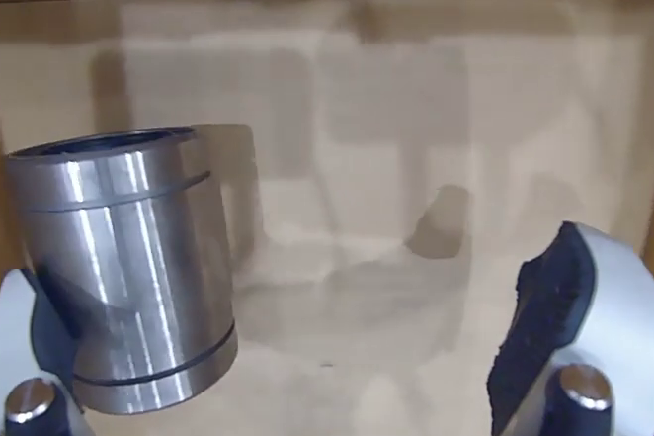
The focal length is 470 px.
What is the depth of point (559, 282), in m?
0.090
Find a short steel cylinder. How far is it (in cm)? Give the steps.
Position in the image: (121, 271)
Endpoints: (55, 289), (229, 246)
Size in pixels = √((229 - 55)² + (289 - 246)²) = 179 px
True size ≈ 4.1 cm
Depth = focal length · true size / size in pixels = 470 · 4.1 / 179 = 10.8 cm
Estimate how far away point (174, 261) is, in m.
0.110
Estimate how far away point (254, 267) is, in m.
0.163
